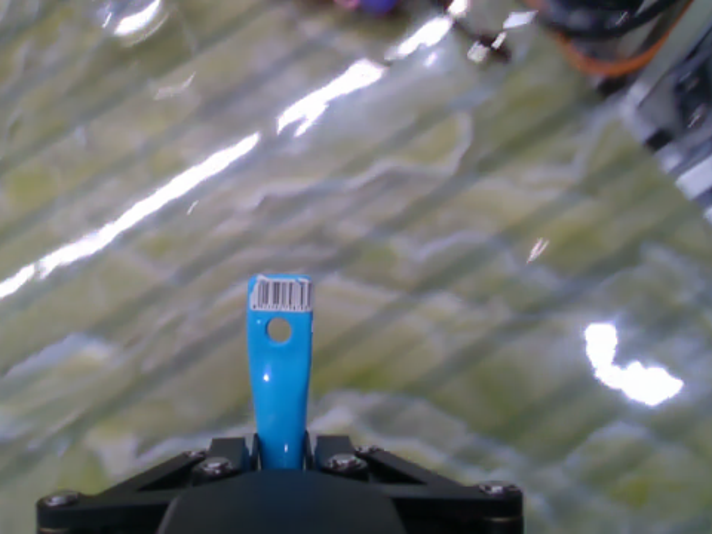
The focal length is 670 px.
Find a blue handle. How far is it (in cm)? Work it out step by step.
Position in the image: (281, 291)
Edges: (249, 371), (309, 371)
Size in pixels = 309 - 249 = 60 px
True size ~ 1.4 cm
Distance = focal length * true size / size in pixels = 670 * 1.4 / 60 = 15.6 cm
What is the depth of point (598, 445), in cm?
32.5
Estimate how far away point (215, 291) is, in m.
0.366
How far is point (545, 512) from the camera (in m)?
0.321
